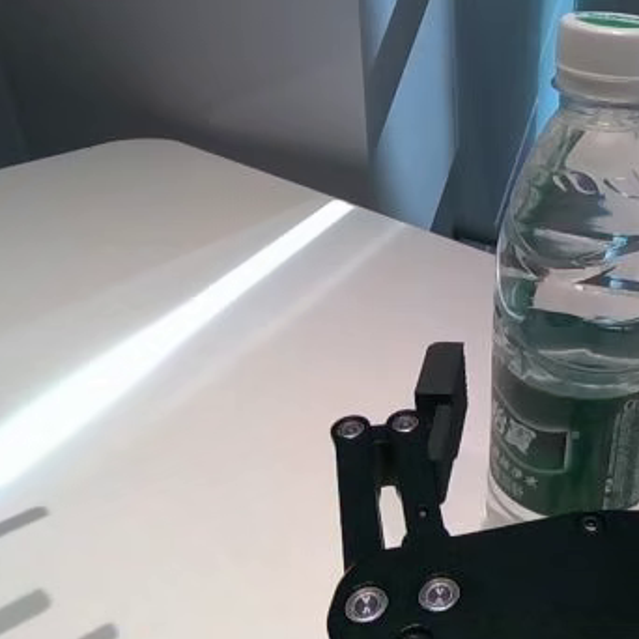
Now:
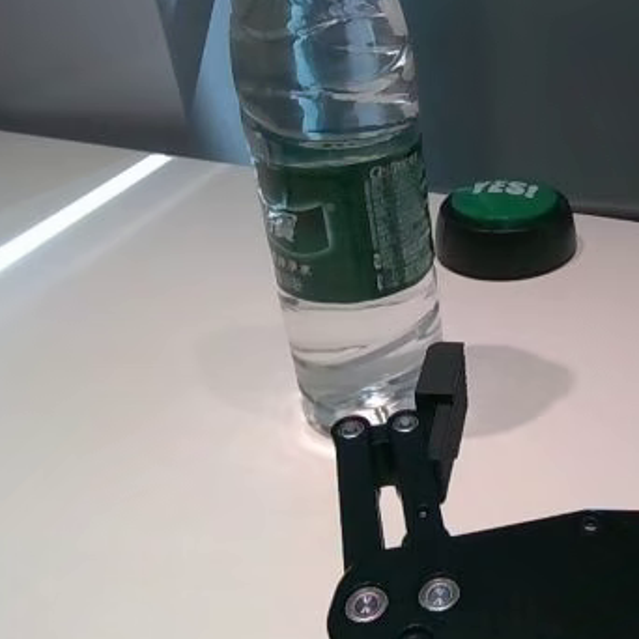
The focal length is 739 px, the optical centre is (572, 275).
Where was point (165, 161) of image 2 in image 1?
[347, 210]
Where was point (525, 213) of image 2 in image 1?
out of view
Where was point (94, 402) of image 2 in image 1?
[280, 521]
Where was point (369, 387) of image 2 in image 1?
hidden
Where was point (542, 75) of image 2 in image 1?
out of view
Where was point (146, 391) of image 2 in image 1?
[329, 516]
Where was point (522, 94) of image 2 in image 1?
out of view
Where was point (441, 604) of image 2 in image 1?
on the gripper
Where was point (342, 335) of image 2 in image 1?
hidden
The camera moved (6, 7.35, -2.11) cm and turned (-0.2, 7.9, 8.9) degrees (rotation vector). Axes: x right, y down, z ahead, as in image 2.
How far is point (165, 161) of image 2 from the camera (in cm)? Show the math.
Match in image 1: (347, 210)
Lens distortion: small
Corrected for the turn = (347, 210) rotated by (0.2, -7.9, -8.9) degrees = (222, 250)
Parallax in y = 250 - 161 = 89 px
Pixels from centre = 250 - 275 = -25 px
Depth = (focal length * move down - pixels from centre * move ahead) / parallax = (739 * 7.35 - (-25) * (-2.11)) / 89 = (5431.65 - 52.75) / 89 = 5378.9 / 89 = 60.4 cm
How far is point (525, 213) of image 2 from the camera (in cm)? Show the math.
Match in image 1: out of view, so can't triangulate
Estimated depth: about 42.4 cm
